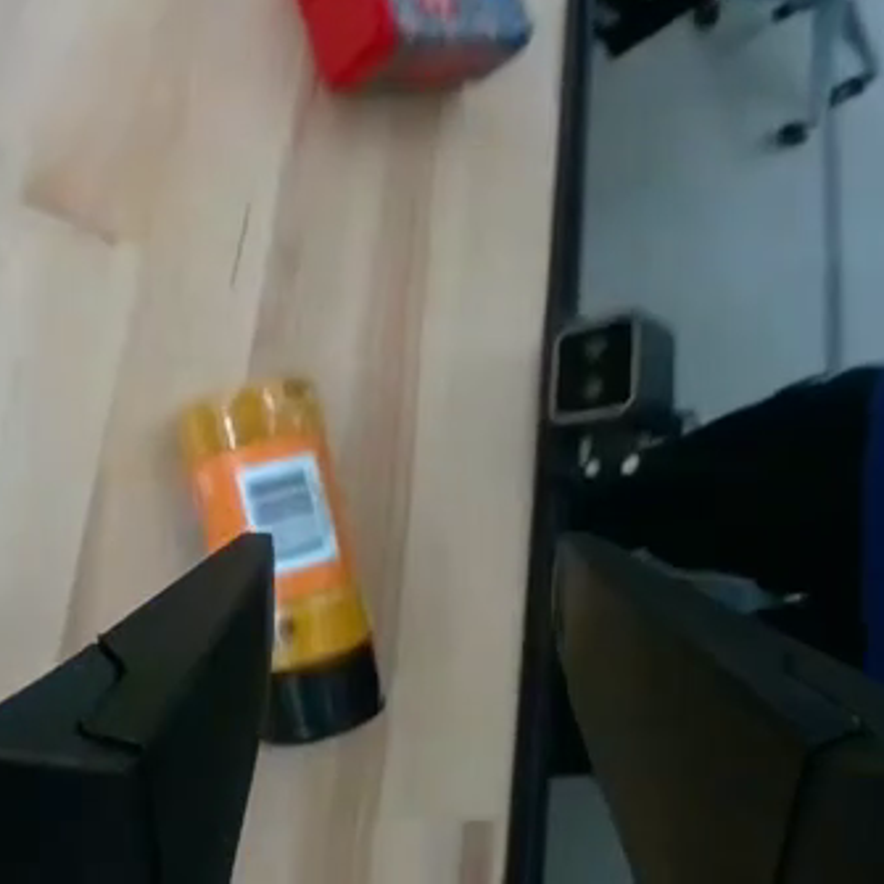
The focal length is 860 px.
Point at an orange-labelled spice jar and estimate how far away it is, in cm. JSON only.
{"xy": [257, 449], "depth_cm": 25.9}
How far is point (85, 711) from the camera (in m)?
0.06
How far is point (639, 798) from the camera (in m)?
0.08
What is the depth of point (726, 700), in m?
0.07
